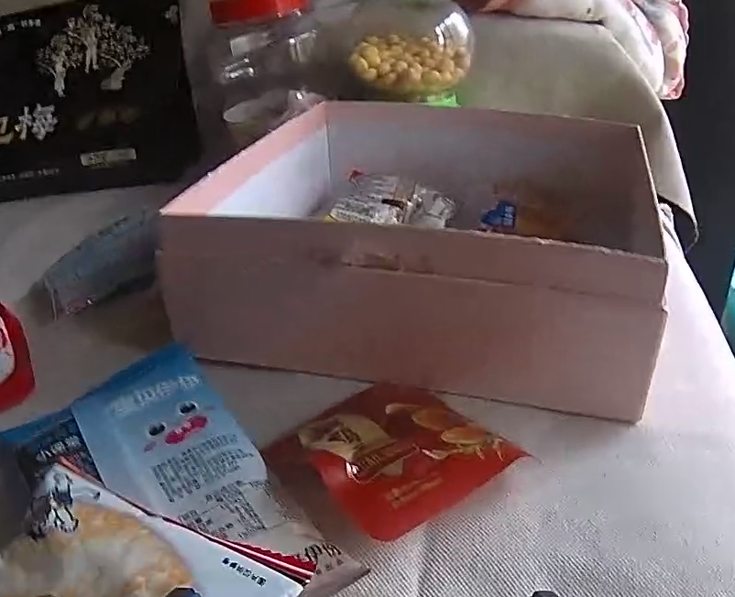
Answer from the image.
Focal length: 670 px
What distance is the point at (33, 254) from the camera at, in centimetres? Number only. 43.1
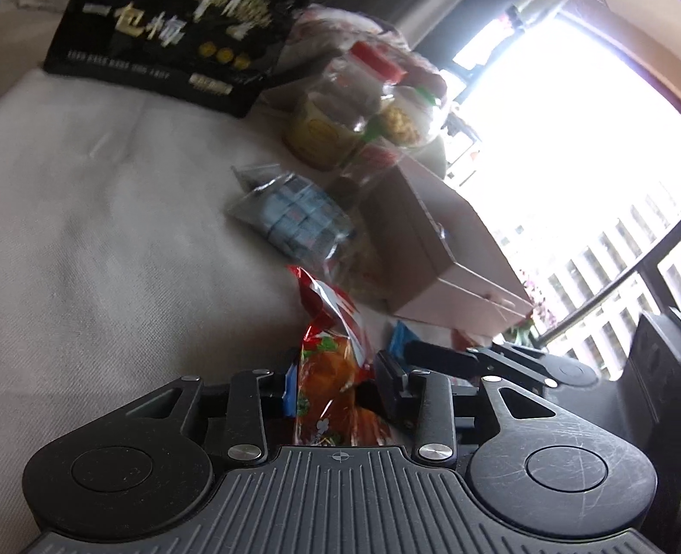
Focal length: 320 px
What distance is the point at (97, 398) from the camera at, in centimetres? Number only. 9.6
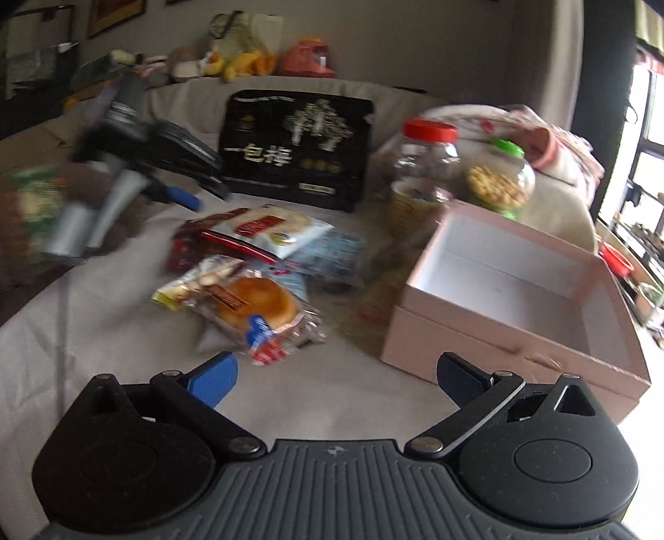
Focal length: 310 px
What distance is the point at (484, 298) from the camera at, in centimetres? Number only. 28.9
